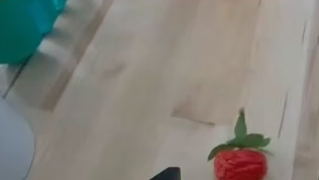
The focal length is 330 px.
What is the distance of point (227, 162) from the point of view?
186 millimetres

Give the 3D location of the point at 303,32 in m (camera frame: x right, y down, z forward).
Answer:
(0.123, -0.050, 0.268)

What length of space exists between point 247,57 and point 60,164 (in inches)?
6.34

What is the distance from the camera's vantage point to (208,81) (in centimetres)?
25.5

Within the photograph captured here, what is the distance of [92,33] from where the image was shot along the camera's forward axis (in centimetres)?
30.7

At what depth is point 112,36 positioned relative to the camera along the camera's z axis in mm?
302

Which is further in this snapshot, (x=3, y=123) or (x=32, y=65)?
(x=32, y=65)

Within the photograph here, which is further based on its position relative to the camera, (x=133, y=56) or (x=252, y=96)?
(x=133, y=56)

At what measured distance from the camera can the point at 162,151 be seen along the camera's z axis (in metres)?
0.226

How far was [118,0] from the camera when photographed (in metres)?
0.328

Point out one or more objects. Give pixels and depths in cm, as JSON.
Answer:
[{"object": "strawberry", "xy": [240, 174], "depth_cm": 18.0}]

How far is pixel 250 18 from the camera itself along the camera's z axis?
0.945ft

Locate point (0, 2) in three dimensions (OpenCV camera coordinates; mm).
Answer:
(-100, -55, 241)

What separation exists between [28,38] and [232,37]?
0.163 meters

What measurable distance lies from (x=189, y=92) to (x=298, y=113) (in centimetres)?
8.3

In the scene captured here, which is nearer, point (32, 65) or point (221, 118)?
point (221, 118)

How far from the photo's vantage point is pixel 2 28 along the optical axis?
0.856ft

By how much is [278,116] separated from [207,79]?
63 mm
